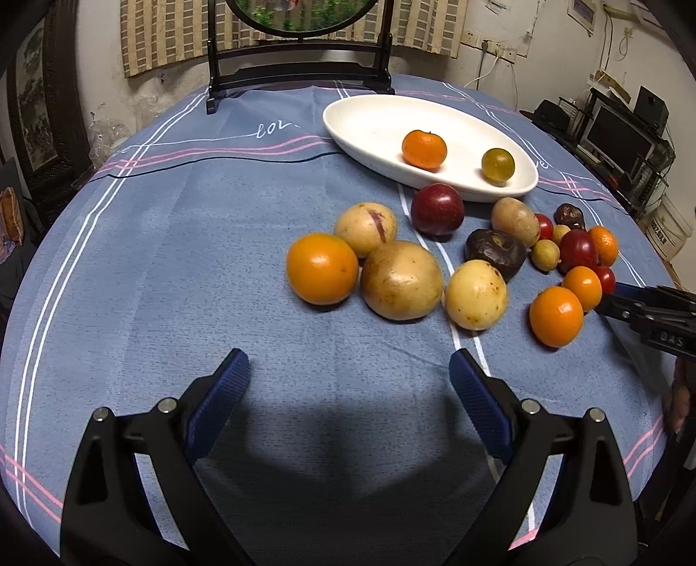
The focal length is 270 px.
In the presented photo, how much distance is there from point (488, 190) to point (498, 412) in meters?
0.172

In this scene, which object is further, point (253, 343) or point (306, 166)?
point (306, 166)

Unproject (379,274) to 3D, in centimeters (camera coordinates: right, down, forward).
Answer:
(1.6, -0.1, 13.2)

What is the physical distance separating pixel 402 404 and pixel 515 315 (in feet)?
0.323

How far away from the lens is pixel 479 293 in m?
0.122

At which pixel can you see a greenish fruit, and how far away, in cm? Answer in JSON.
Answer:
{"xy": [498, 165], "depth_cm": 22.2}

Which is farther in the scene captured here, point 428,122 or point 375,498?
point 428,122

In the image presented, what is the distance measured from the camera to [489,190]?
0.599 ft

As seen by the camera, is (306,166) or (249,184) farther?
(306,166)

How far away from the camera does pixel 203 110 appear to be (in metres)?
0.359

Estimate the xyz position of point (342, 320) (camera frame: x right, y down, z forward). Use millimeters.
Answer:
(-3, 24, 140)

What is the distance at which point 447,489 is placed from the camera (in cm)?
8.5

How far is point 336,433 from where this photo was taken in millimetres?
104

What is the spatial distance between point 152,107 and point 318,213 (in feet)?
4.270

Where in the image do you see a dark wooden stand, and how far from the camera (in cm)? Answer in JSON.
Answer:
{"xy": [300, 78], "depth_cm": 41.9}

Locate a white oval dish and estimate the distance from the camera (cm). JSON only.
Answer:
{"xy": [370, 116], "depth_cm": 31.0}

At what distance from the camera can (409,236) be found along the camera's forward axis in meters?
0.188

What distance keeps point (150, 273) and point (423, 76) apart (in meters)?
1.291

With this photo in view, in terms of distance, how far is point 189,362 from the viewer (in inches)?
4.58

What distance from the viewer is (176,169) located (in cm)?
22.0
